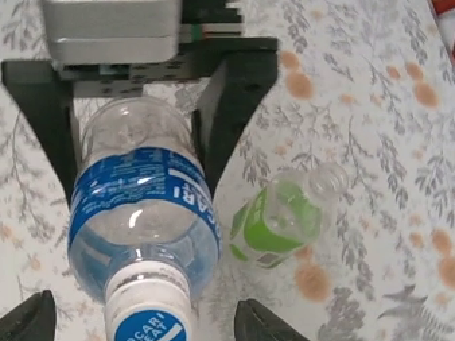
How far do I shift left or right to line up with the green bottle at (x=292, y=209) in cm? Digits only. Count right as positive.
12.0
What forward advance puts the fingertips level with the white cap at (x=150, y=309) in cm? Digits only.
1.2
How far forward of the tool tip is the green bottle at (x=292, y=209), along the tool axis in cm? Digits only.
22.7
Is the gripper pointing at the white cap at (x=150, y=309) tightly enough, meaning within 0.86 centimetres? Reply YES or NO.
NO
